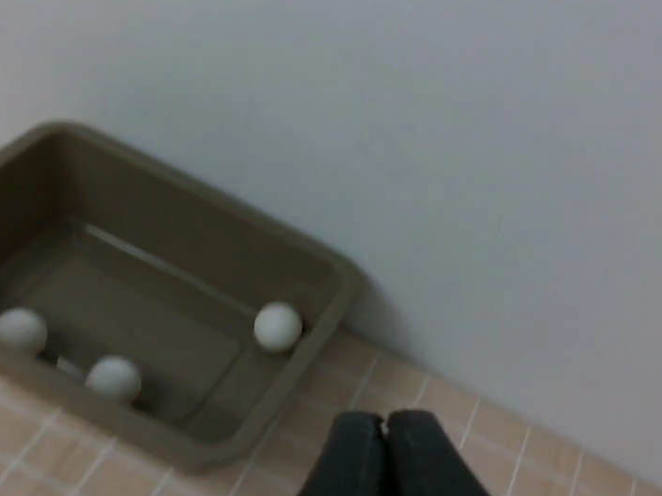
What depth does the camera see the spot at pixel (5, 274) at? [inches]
28.5 inches.
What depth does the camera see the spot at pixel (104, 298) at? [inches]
28.5 inches.
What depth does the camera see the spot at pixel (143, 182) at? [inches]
27.9 inches.
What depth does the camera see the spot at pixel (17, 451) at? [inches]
24.4 inches.
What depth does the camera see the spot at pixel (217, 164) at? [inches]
27.0 inches.
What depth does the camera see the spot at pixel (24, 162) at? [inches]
27.4 inches.
